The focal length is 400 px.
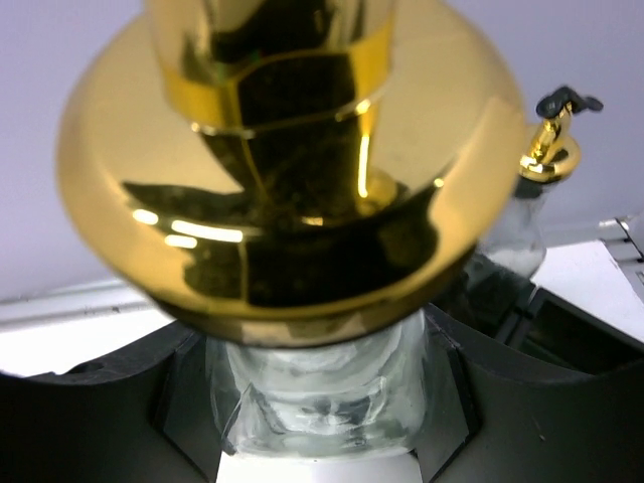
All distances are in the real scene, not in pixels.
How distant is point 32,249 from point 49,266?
35 mm

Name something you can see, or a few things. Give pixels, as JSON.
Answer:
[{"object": "clear glass bottle", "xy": [322, 387]}, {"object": "gold spout", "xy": [292, 151]}]

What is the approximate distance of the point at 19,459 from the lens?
0.06 m

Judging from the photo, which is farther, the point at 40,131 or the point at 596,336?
the point at 596,336

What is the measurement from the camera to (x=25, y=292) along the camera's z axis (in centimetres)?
45.6

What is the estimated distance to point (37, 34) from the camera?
228mm

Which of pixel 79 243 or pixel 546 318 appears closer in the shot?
pixel 546 318

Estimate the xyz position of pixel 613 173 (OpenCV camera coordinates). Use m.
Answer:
(0.319, -0.072, 0.424)

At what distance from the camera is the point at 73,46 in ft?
0.78

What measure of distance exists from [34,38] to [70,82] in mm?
30

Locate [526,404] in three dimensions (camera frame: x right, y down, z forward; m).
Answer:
(0.043, 0.034, 0.081)

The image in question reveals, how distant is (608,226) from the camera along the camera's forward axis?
0.50m

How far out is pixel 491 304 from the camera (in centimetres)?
32.8

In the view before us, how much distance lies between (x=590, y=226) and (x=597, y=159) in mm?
134

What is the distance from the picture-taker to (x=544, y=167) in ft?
0.66

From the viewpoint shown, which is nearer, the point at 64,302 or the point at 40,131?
the point at 40,131

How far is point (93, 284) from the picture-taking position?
1.518ft

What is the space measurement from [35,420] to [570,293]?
0.50m
